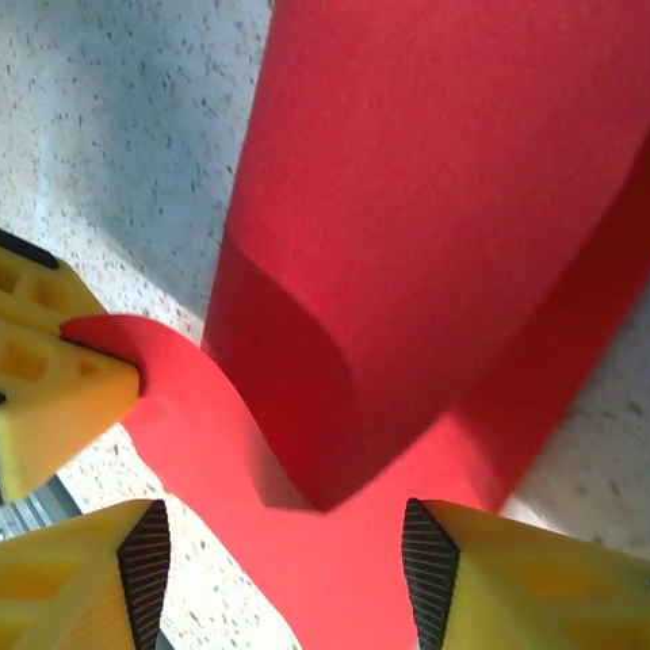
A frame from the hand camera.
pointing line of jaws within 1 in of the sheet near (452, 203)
No.
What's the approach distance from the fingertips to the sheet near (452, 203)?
Roughly 0.029 m.
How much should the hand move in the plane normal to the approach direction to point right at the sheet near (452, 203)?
0.031 m to the right; 0.050 m up.
